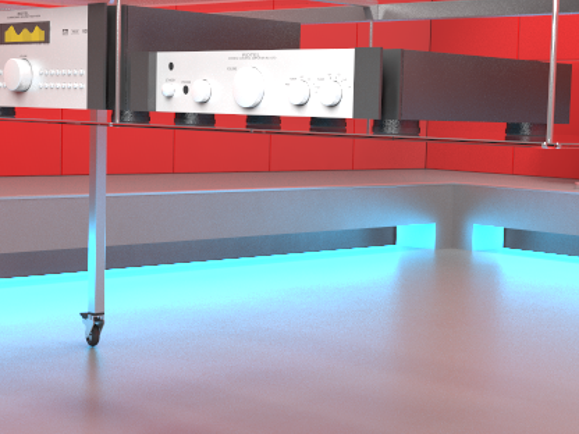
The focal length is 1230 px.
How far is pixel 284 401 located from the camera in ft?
7.03

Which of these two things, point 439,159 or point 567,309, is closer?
point 567,309

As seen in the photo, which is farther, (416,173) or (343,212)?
(416,173)

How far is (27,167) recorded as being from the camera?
14.1 ft

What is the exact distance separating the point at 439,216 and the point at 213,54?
316 cm

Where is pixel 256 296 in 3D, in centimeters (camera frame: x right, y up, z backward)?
(-9, -22, -333)

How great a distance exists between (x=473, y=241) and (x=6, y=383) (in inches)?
105

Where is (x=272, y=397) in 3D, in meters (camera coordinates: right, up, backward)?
(-0.03, -0.32, -2.17)

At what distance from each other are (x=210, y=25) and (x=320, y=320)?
132 centimetres

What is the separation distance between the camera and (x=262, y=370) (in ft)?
7.84

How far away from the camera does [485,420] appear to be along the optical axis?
2033 millimetres

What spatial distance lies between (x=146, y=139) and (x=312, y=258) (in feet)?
2.76

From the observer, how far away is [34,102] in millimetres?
1807

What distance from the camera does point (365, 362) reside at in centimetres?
249

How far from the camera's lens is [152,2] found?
86.0 inches

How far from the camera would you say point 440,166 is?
571 centimetres

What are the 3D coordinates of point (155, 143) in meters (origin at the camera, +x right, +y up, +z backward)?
(-0.50, 0.27, -4.66)

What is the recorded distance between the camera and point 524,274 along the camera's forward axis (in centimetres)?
394

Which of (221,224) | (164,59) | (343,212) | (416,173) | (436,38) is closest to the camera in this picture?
(164,59)

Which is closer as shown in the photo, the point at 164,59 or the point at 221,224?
the point at 164,59

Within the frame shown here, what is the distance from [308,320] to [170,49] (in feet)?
4.42

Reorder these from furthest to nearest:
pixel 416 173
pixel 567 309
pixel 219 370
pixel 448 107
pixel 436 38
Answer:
1. pixel 436 38
2. pixel 416 173
3. pixel 567 309
4. pixel 219 370
5. pixel 448 107

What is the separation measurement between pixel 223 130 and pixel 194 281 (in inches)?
85.4
